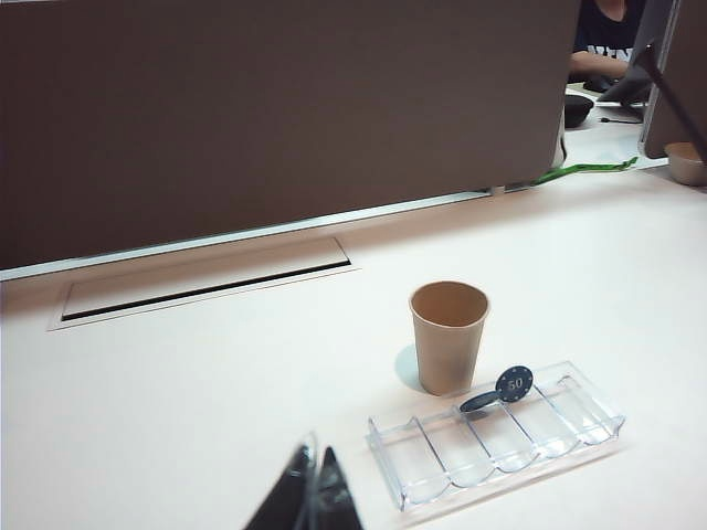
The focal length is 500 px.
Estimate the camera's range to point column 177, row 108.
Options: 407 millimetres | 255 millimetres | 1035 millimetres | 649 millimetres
649 millimetres
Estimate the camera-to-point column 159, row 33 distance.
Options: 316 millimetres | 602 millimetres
602 millimetres
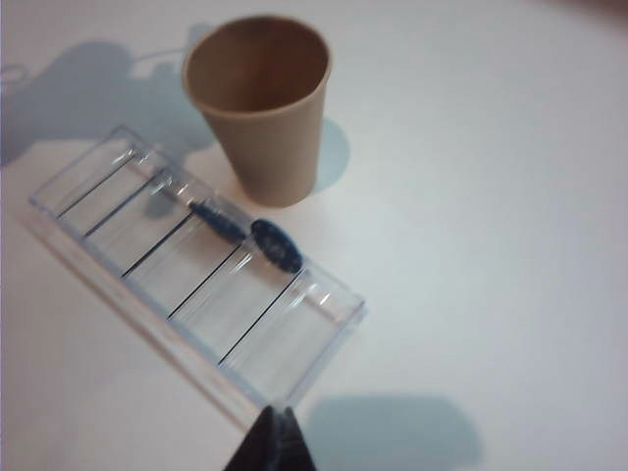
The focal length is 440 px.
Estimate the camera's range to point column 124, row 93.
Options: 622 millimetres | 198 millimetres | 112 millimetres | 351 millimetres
351 millimetres
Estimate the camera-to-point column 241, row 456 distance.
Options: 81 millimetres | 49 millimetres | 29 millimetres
81 millimetres
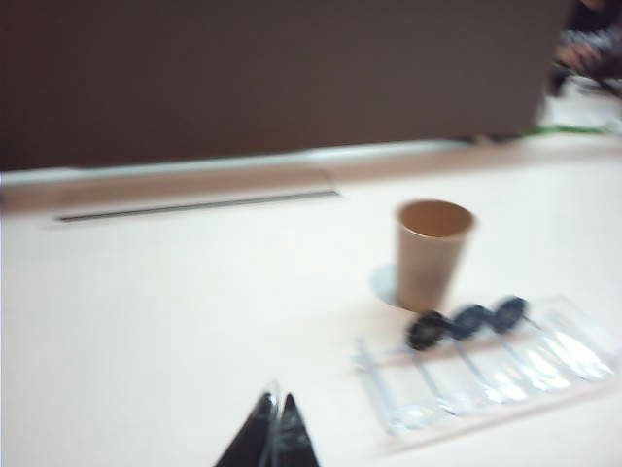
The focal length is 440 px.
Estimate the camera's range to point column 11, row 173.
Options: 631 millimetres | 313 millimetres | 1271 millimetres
631 millimetres
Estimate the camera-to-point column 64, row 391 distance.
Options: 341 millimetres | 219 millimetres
341 millimetres
